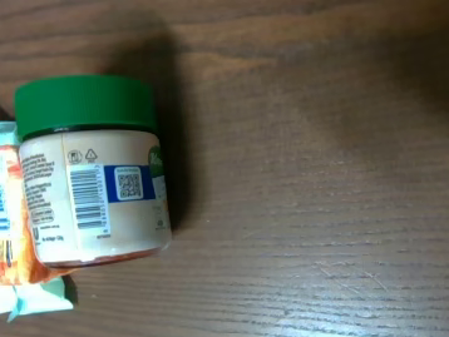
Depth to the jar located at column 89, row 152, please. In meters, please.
0.180m or so.

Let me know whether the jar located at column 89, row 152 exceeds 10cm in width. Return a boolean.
False

